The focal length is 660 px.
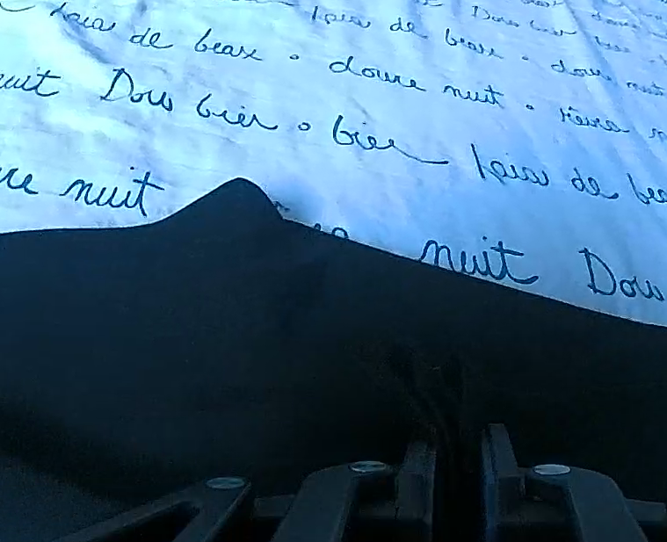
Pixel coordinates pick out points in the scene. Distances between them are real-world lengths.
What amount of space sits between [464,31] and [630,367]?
27.7 centimetres

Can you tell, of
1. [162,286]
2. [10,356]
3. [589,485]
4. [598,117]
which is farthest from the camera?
[598,117]

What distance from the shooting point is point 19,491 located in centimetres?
13.2

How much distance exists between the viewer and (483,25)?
16.10 inches

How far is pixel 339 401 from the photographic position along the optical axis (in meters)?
0.168

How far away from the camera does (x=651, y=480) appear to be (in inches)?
6.32

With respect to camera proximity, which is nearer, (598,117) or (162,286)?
(162,286)

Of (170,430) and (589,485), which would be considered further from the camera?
(170,430)

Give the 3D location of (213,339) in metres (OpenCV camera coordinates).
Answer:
(-0.032, 0.018, 0.171)

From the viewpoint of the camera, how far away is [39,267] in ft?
0.556

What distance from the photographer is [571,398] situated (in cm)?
18.0

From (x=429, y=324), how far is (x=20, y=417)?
0.115m

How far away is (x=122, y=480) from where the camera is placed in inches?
5.59

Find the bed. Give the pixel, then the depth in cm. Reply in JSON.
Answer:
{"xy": [382, 48], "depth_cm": 34.8}

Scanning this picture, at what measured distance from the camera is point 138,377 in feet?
0.522

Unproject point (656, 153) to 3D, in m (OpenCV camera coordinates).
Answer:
(0.175, -0.067, 0.323)

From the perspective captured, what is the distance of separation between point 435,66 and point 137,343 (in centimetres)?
24.5

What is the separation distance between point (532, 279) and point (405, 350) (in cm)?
7.3
